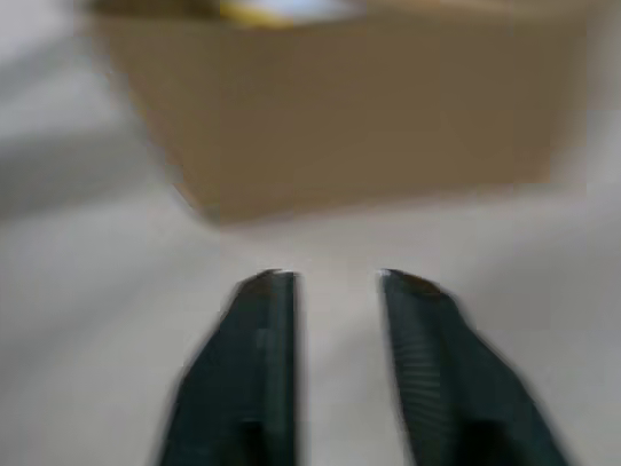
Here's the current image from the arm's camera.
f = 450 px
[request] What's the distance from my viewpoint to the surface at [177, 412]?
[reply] around 5.9cm
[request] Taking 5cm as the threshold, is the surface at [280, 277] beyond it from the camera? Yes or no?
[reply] yes
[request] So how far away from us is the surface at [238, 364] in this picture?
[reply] around 6.3cm
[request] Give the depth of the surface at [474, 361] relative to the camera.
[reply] around 6.8cm
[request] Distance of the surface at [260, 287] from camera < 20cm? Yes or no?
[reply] yes
